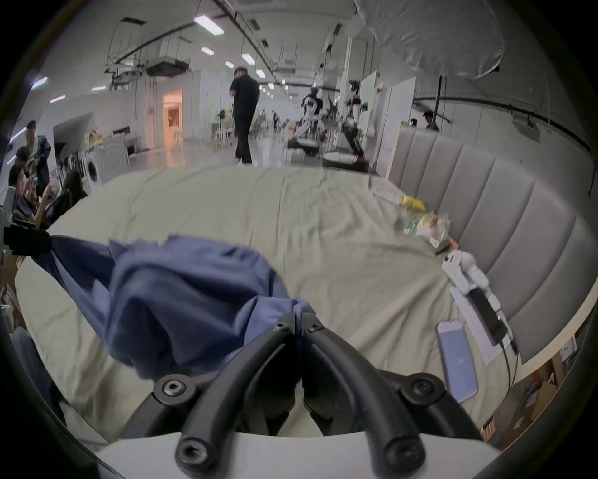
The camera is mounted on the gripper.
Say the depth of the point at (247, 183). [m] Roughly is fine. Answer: 0.7 m
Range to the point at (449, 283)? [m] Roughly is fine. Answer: 0.3 m
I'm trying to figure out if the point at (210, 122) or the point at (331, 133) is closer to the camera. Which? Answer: The point at (331, 133)
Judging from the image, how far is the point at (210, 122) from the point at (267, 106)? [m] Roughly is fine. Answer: 2.2 m
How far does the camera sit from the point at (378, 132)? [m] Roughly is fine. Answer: 2.9 m
